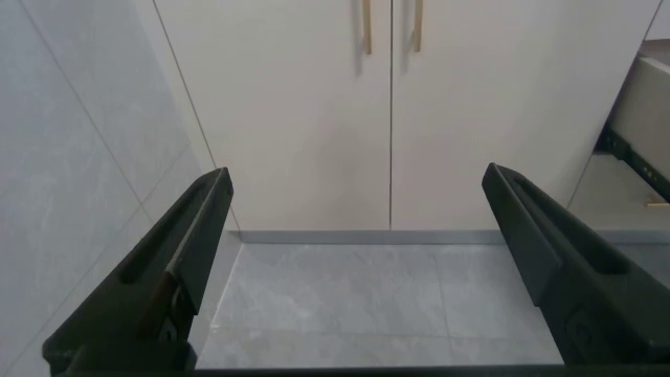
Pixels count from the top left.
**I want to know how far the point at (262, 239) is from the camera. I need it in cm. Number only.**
104.3

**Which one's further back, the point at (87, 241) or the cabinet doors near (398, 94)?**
cabinet doors near (398, 94)

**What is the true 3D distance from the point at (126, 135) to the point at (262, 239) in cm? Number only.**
55.0

